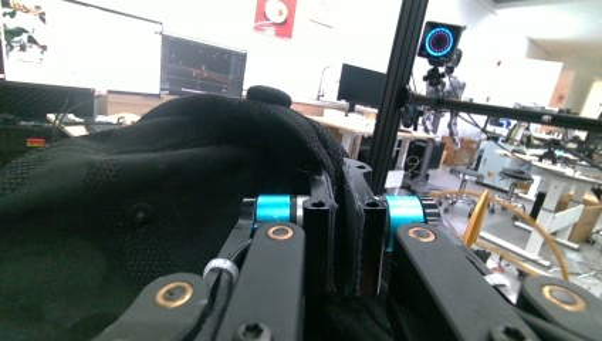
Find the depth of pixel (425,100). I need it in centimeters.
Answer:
Estimated at 122.6 cm.
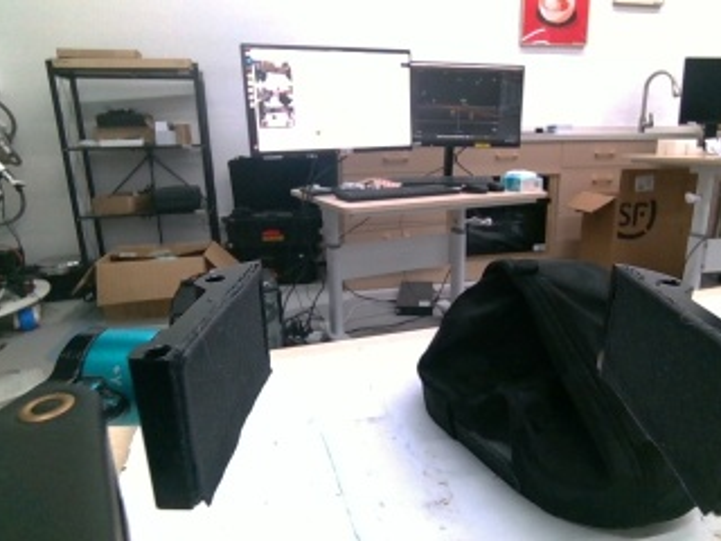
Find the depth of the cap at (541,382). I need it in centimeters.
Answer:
Estimated at 28.6 cm.
